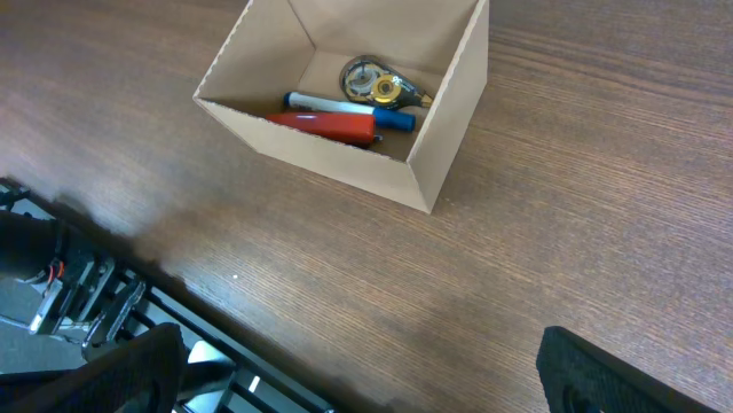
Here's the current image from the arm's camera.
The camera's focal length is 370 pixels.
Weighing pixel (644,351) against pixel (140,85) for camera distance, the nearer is pixel (644,351).
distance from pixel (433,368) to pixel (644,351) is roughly 13.9 centimetres
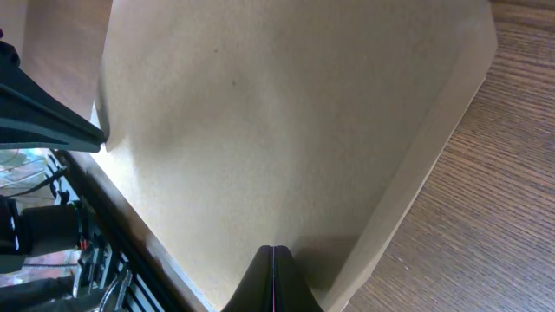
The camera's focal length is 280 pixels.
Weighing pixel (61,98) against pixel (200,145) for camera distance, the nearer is pixel (200,145).
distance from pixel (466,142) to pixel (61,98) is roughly 64.1 centimetres
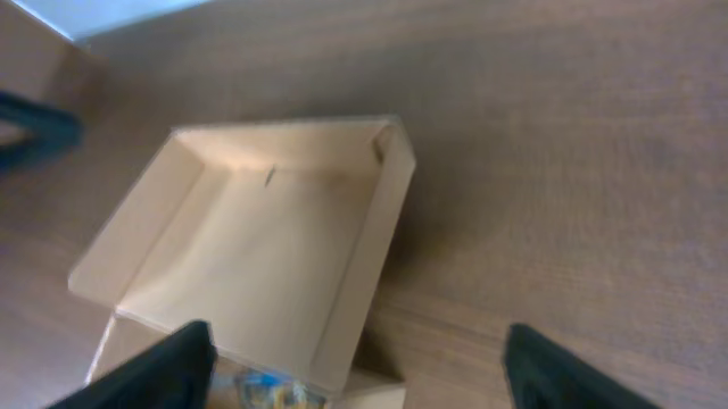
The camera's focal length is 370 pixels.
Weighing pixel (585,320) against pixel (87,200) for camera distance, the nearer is pixel (585,320).
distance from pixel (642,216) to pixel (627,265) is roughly 3.2 centimetres
